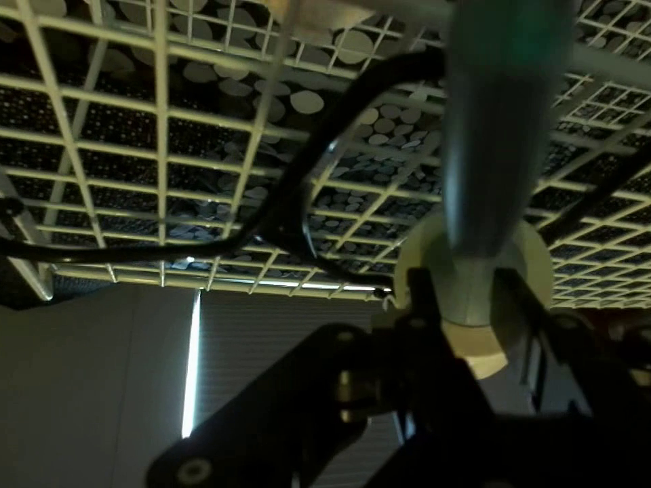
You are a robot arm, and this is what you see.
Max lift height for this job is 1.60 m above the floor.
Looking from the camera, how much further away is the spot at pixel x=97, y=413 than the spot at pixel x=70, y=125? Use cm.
109.3 cm
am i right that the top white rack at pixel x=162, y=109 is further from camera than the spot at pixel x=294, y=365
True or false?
True
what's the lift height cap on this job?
The lift height cap is 1.60 m.
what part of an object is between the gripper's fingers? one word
handle
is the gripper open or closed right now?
It looks closed, with the fingers drawn in.
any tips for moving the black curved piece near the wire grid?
avoid snagging it on the wires
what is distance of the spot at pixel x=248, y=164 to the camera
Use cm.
17.4 cm
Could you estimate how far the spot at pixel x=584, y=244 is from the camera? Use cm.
25.6 cm
